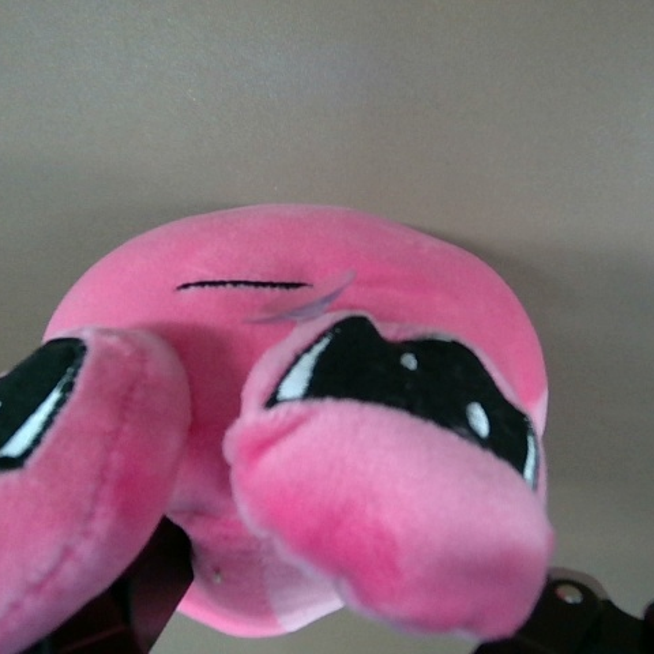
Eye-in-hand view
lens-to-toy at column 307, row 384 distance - 10.5 cm
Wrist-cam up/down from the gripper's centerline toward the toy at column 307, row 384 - up
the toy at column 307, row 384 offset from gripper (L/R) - left: 0.5 cm
